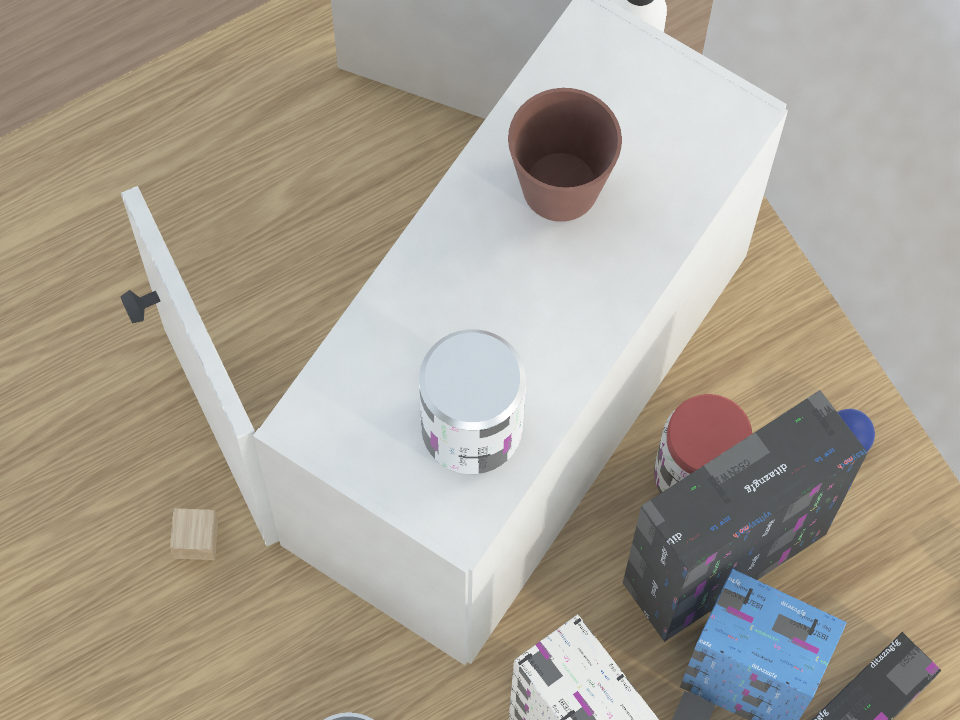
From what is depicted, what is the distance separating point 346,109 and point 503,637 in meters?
0.51

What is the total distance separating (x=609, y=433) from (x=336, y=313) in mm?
286

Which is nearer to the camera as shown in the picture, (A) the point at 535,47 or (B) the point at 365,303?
(B) the point at 365,303

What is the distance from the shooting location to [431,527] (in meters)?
1.76

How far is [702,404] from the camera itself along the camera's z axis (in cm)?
198.3

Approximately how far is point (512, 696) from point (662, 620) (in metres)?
0.16

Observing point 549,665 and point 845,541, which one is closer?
point 549,665

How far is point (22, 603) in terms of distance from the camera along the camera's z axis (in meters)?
2.04

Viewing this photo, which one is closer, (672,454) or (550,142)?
(550,142)

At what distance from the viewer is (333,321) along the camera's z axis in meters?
2.12

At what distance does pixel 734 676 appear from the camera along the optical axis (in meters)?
1.91

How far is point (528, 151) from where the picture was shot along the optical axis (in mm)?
1830

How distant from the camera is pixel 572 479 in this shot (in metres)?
1.95

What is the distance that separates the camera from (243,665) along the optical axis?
6.626 ft

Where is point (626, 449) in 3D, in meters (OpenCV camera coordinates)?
(0.125, 0.077, 2.087)

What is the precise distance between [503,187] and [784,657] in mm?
418

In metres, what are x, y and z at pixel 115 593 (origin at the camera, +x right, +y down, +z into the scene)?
(-0.305, 0.196, 2.040)
